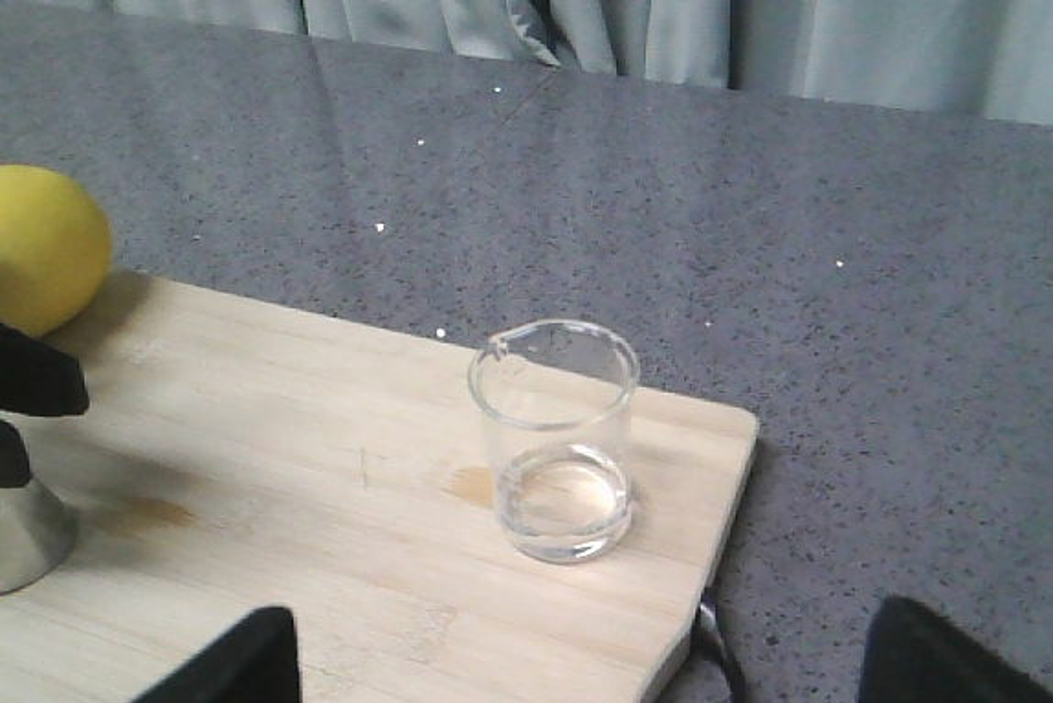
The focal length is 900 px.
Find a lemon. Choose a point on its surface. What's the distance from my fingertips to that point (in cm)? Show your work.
Where the fingertips would meet: at (599, 665), depth ≈ 11.7 cm
Lemon: at (55, 230), depth ≈ 34.1 cm
Forward = object depth − fingertip depth = 34.1 − 11.7 = 22.4 cm
Right of the fingertips ≈ -20.3 cm
Down from the fingertips ≈ -10.4 cm
Total distance = √(forward² + right² + down²) = √(22.4² + (-20.3)² + (-10.4)²) = 32.0 cm
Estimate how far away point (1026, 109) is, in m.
0.555
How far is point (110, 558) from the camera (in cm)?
28.3
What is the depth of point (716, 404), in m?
0.329
